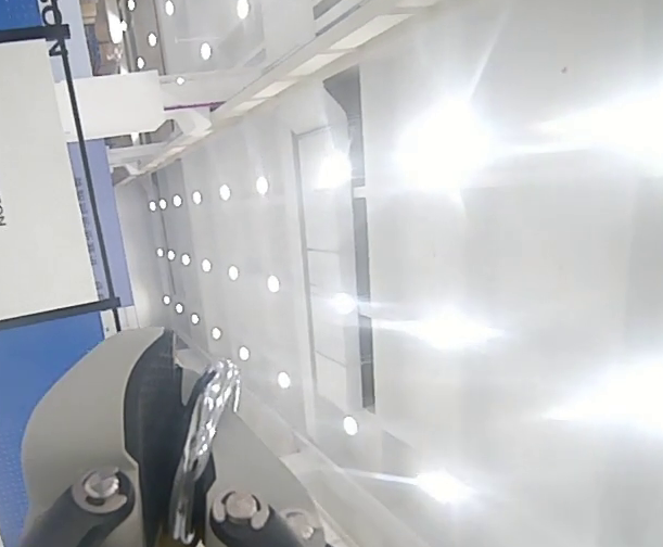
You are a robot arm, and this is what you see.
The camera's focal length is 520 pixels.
How much farther away does the point at (310, 113) sit than the point at (0, 542) in feet?
=> The point at (310, 113) is 14.9 ft farther back.
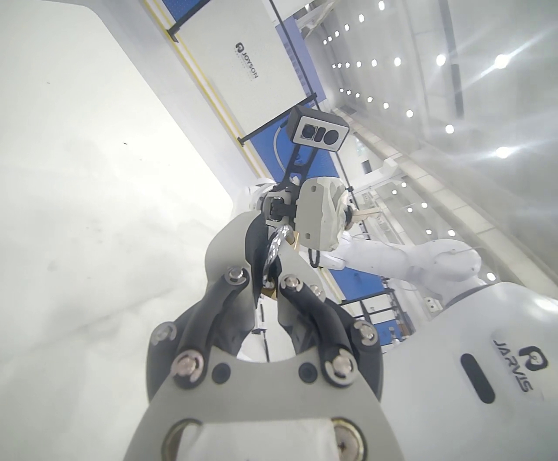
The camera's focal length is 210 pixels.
How much farther away does the point at (273, 101) sit than the point at (106, 154) in feet?
=> The point at (273, 101) is 7.7 ft farther back.
